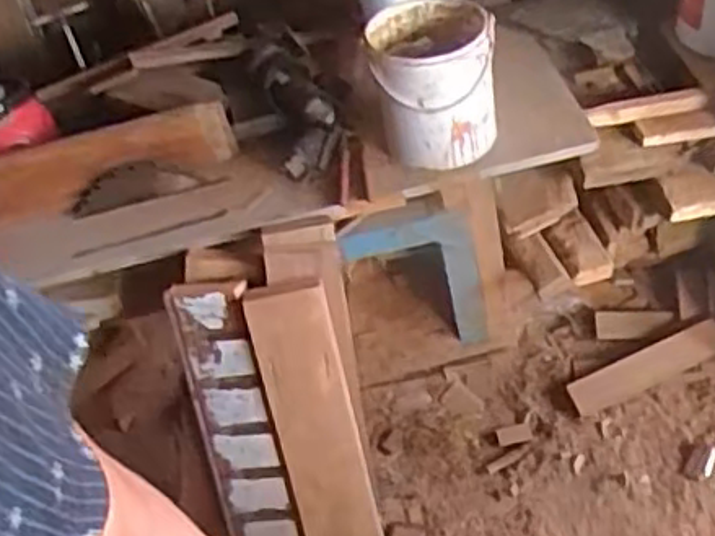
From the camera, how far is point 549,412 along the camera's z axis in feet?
5.683

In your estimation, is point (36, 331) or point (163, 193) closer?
point (36, 331)

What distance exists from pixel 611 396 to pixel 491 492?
307 mm

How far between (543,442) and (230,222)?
710mm

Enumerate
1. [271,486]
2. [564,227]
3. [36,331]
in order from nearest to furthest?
[36,331], [271,486], [564,227]

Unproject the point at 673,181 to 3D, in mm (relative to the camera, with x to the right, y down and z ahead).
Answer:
(552, -151, 1573)

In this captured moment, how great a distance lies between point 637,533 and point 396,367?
1.788ft

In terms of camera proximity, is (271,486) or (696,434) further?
(696,434)

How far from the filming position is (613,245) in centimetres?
169.2

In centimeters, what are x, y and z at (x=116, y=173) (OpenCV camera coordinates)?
(-37.5, -14.7, 151.8)

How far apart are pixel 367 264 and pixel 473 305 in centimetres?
21.4

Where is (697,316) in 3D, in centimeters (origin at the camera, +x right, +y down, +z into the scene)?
(67.2, 9.6, 176.1)

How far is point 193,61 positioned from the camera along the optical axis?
5.484ft

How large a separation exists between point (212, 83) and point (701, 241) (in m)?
0.927

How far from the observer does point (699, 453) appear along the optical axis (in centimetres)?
163.1

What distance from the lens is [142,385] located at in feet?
5.467

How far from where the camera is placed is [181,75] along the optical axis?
1646 mm

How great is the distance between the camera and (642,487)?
5.309 ft

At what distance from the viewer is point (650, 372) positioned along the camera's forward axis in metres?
1.749

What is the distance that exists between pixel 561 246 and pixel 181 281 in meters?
0.654

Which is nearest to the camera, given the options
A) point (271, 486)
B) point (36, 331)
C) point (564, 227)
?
point (36, 331)

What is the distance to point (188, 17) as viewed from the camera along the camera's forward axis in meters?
1.846
